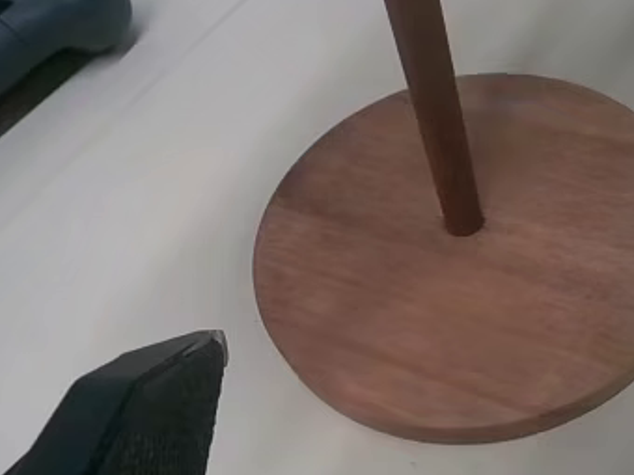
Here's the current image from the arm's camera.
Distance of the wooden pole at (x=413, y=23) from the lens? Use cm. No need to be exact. 16 cm.
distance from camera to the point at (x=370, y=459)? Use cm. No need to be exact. 20 cm.
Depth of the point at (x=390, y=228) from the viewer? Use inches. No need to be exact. 9 in.
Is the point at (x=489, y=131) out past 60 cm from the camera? No.
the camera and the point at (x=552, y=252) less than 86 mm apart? No.
